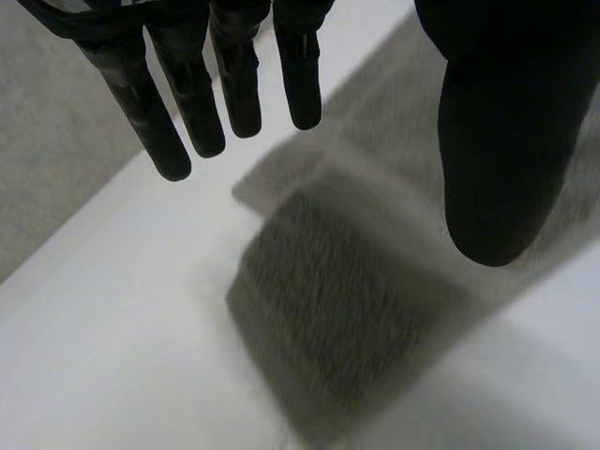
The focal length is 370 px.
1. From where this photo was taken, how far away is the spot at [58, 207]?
57.3 cm
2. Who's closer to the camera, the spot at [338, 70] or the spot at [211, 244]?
the spot at [211, 244]
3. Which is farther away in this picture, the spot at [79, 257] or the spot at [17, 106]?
the spot at [17, 106]
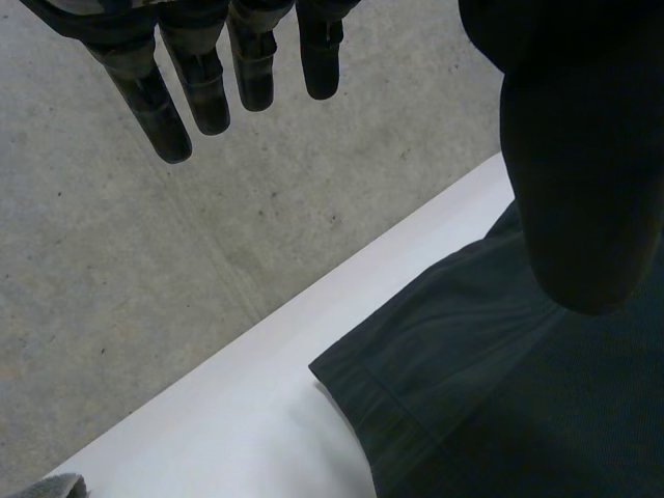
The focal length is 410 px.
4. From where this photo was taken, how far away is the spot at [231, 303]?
66.1 cm
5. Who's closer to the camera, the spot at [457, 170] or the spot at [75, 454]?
the spot at [75, 454]
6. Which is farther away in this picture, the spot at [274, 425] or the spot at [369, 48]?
the spot at [369, 48]
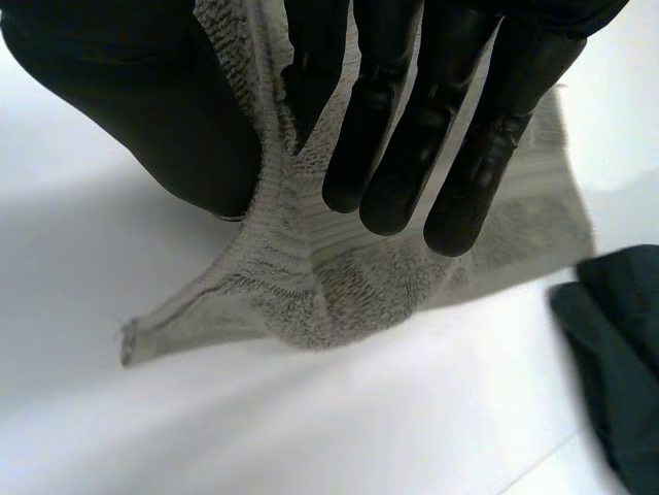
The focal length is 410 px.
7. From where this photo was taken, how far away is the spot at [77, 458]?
19.2 cm
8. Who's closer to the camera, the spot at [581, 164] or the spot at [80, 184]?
the spot at [80, 184]
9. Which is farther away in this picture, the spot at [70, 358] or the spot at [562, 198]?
the spot at [562, 198]
